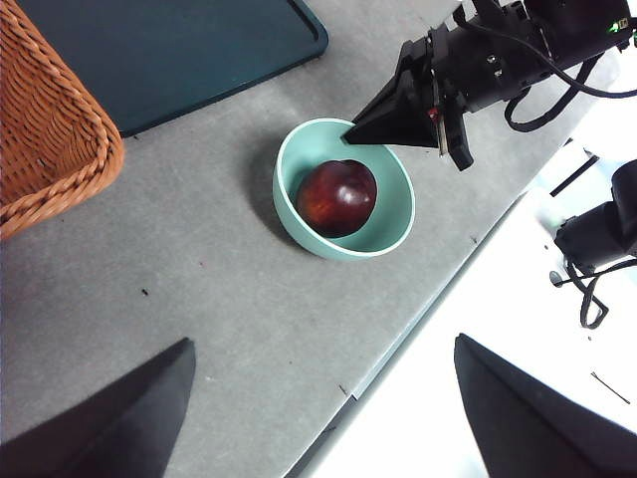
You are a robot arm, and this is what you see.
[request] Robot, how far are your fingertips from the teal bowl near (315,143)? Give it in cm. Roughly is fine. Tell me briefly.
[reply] 28cm away.
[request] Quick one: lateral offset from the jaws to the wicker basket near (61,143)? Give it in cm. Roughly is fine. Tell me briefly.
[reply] 17cm left, more or less.
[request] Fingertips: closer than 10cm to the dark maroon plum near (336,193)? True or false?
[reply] False
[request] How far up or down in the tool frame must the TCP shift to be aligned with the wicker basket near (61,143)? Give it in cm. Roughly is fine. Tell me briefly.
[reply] It's 3cm up in the gripper's frame.
